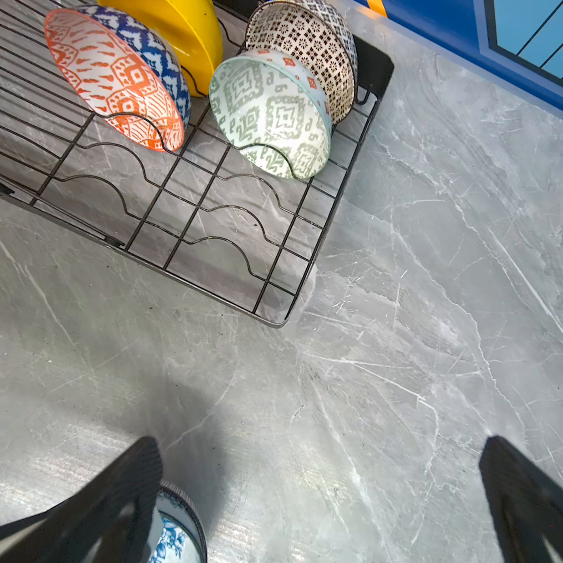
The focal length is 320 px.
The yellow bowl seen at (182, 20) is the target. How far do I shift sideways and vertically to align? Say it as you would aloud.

Left eleven centimetres, up fourteen centimetres

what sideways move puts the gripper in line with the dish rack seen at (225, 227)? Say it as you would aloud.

Left ten centimetres

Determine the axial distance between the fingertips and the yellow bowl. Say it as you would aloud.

Twenty-six centimetres

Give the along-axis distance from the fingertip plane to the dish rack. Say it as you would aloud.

Twenty-five centimetres

